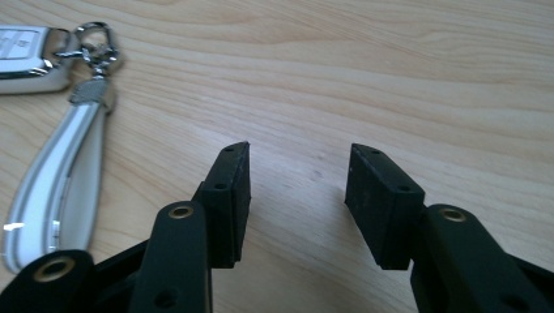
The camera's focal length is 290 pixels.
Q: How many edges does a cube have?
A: Twelve edges
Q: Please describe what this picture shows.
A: The picture shows two black gripper jaws held apart over a light wood-grain surface, with a silver key fob on a pale strap at the left.
Q: What's the depth to the fob near 26,54 in mm? Roughly is fine. Format: JSON
A: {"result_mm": 135}
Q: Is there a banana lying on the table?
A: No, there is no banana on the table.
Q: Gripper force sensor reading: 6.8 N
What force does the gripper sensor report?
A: 6.8 N
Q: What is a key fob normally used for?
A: A key fob is normally used to lock and unlock a vehicle remotely.
